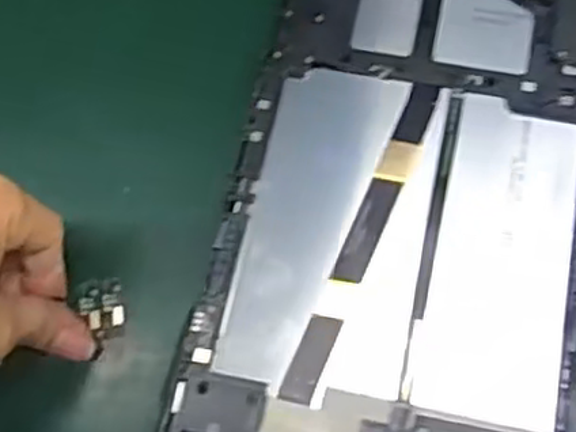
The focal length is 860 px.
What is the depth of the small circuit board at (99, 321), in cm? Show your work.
Edge pixels: (100, 280), (100, 357)
True size ≈ 3.4 cm
Size in the image = 357 − 280 = 77 px
Depth = focal length × true size ÷ size in the image = 860 × 3.4 ÷ 77 = 38.0 cm
